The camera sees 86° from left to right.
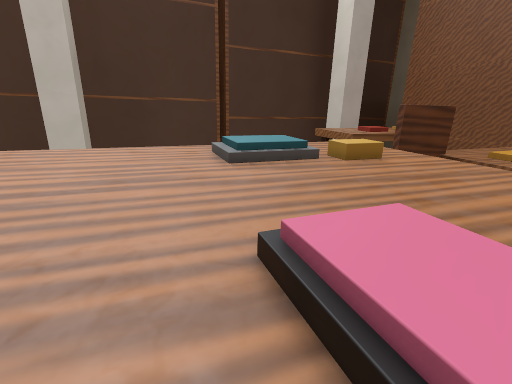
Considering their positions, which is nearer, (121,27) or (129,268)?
(129,268)

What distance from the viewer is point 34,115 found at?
104.44 inches

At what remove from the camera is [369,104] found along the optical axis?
399.3 centimetres

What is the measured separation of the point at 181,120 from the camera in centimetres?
316.1

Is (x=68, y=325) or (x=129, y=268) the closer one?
(x=68, y=325)

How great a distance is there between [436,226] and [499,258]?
0.181 ft

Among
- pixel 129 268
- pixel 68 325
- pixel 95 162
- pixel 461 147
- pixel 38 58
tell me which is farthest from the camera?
pixel 461 147

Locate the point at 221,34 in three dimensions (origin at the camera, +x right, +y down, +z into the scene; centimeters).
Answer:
(-39.7, -181.4, 314.3)

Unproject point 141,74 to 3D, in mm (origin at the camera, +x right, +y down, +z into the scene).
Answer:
(-1209, -1240, 2881)

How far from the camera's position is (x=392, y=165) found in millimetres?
748

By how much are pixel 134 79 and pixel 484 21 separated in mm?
3205

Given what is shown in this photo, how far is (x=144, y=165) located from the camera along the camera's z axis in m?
0.67

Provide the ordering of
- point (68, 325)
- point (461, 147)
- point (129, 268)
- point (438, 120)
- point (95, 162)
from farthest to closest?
point (461, 147) > point (438, 120) > point (95, 162) > point (129, 268) > point (68, 325)

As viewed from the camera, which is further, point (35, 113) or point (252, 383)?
point (35, 113)

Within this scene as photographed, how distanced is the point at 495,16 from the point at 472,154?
1.35 meters

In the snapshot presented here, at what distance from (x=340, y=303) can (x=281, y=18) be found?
12.040 ft

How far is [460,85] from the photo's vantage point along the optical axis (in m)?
2.42

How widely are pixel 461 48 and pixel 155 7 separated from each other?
290.0cm

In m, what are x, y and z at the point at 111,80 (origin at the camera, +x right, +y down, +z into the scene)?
(-1.482, -1.144, 2.799)

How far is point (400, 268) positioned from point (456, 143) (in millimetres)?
2936

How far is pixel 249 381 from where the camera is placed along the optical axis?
6.09 inches

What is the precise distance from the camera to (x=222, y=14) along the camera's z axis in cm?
303.8

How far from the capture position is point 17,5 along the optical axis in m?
2.39
